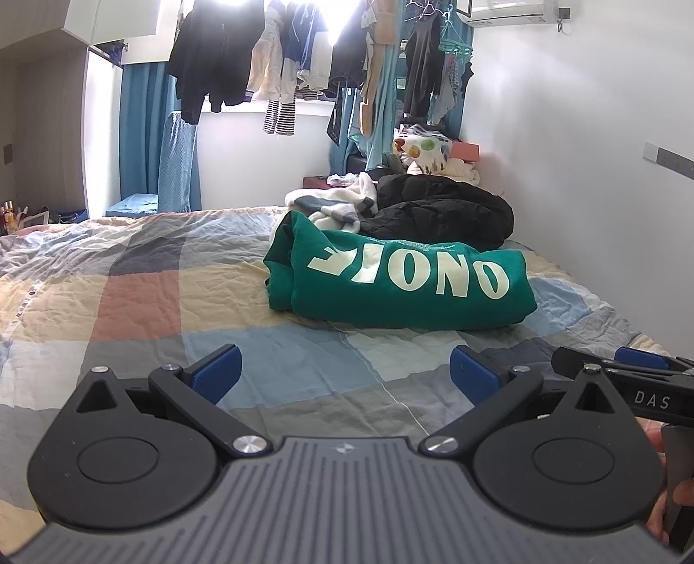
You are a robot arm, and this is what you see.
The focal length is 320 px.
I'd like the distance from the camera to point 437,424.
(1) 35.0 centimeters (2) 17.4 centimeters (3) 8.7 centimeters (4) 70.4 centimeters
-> 1
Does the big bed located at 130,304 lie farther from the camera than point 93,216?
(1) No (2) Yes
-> 1
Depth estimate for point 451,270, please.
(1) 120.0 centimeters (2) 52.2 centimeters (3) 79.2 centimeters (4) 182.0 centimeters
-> 2
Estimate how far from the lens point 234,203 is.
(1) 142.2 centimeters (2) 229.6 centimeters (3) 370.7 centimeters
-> 2
